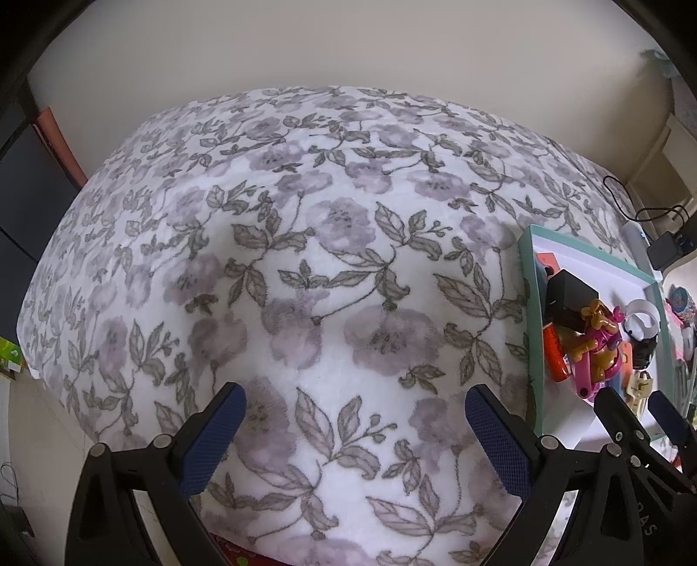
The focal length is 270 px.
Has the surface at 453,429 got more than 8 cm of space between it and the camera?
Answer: yes
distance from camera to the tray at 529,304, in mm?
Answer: 211 mm
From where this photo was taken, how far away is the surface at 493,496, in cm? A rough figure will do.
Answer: 15 cm
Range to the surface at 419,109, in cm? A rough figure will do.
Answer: 36 cm
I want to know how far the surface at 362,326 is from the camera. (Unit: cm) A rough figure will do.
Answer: 21 cm
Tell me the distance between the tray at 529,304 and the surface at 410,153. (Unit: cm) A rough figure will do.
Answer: 23 cm
